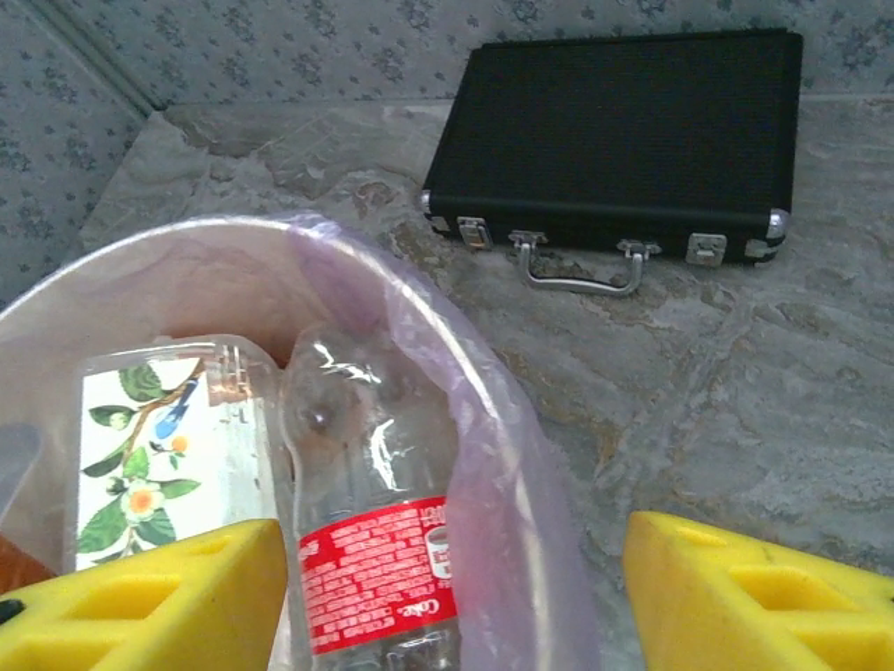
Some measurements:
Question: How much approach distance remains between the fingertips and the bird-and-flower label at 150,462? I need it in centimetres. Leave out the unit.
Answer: 5.8

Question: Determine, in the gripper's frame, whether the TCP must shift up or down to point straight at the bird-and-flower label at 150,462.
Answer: down

